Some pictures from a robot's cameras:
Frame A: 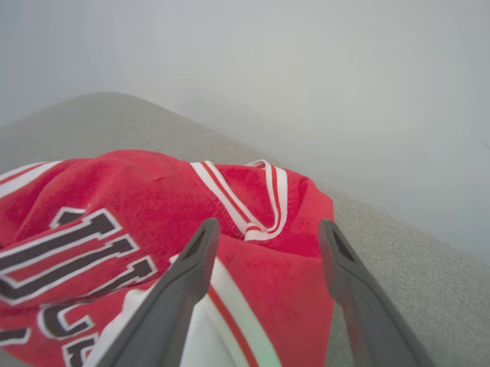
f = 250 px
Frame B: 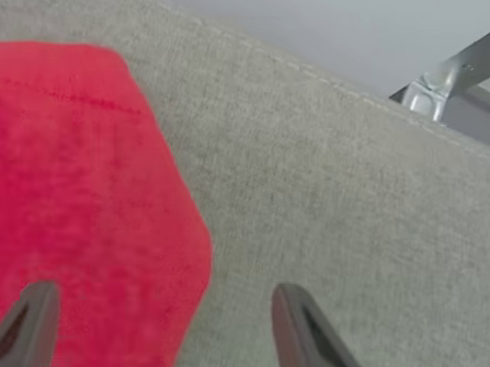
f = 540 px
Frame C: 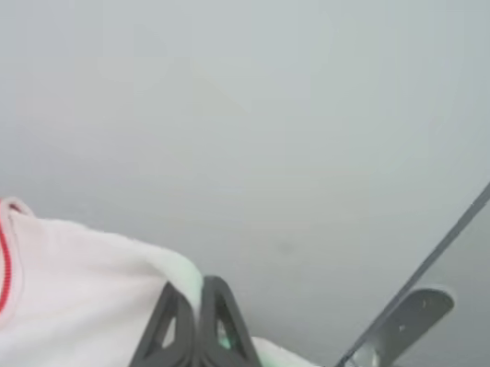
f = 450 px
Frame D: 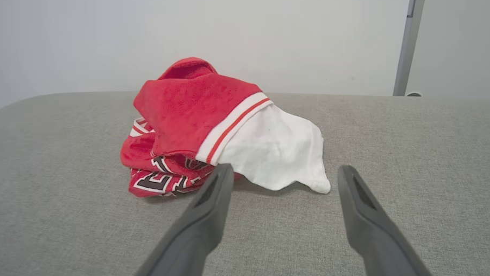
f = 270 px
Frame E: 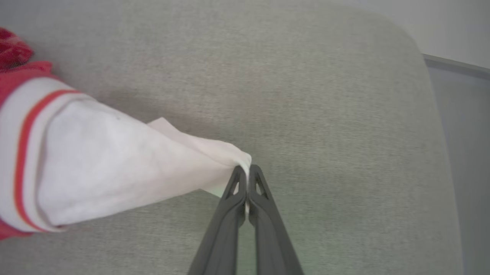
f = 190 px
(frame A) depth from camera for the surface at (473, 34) About 21.6 cm
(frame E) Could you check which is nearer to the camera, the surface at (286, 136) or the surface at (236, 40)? The surface at (286, 136)
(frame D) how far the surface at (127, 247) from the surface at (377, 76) About 59.4 cm
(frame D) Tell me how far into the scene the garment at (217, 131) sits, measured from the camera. About 24.3 cm
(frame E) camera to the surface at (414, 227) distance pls About 17.3 cm
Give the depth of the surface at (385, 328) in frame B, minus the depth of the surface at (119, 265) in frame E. 6.6 cm
